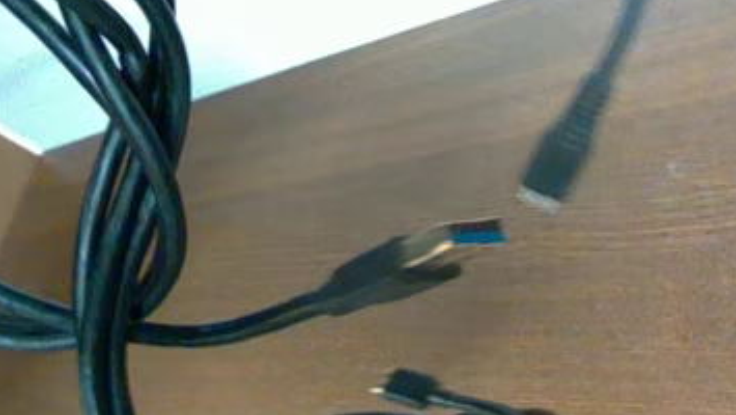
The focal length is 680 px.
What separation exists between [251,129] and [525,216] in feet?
1.165

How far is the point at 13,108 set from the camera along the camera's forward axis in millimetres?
936

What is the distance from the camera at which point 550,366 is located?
1.350 ft

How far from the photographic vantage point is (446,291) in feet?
1.589

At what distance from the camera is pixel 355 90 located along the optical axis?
2.141ft

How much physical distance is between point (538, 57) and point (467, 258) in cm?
17.3

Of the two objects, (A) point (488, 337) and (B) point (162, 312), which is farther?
(B) point (162, 312)

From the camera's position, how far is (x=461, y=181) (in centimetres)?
52.5

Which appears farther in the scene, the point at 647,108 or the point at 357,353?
the point at 357,353

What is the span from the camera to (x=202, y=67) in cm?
76.9

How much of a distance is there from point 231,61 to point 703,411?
584mm

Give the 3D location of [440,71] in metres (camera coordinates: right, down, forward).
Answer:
(0.063, -0.117, 0.596)

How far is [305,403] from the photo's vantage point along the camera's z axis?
0.511m

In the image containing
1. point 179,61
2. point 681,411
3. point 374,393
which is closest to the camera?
point 179,61

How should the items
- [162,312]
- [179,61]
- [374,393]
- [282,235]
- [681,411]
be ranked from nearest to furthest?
[179,61], [681,411], [374,393], [282,235], [162,312]

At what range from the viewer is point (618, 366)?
15.27 inches

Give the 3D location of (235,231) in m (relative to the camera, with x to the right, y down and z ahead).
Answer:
(-0.130, 0.024, 0.663)

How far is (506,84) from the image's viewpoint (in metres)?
0.543

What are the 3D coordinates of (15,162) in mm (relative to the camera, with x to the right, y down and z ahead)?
(-526, -66, 1012)

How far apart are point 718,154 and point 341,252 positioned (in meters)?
0.290

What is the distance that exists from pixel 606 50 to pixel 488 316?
21.5cm

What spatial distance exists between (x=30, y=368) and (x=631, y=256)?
2.232 feet

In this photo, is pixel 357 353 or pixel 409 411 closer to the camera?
pixel 409 411
